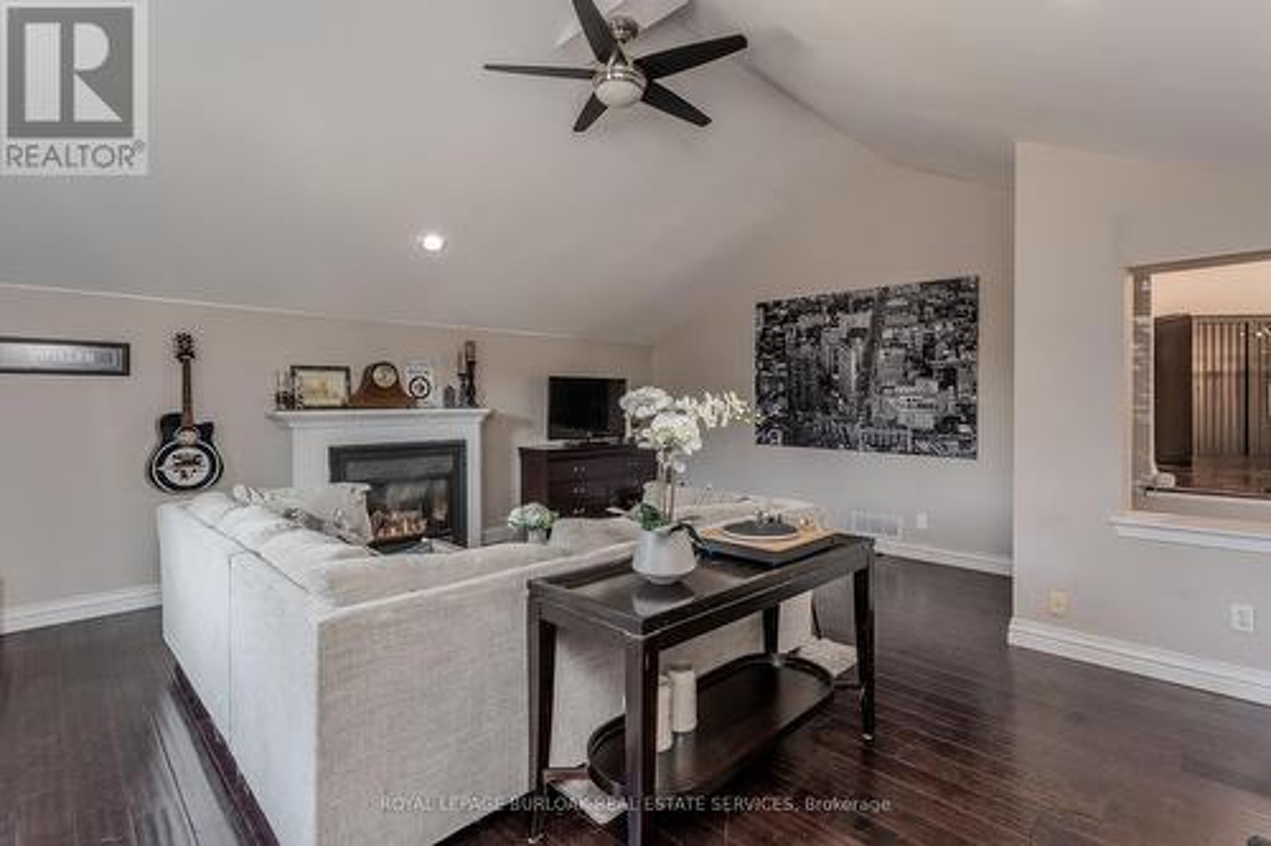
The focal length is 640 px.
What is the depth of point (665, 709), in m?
2.145
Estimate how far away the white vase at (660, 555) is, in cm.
202.7
